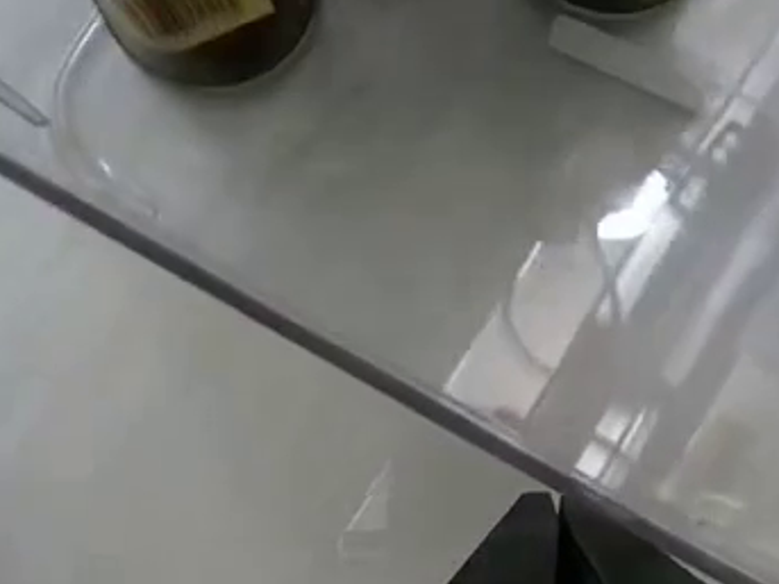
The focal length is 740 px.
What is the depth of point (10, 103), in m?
0.184
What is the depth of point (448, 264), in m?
0.188
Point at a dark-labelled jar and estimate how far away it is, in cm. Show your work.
Location: (207, 35)
Edges: (114, 36), (303, 36)
Size in the image = 303 − 114 = 189 px
Physical size ≈ 4.6 cm
Depth = focal length × physical size / size in the image = 740 × 4.6 / 189 = 18.0 cm
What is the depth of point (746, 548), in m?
0.190
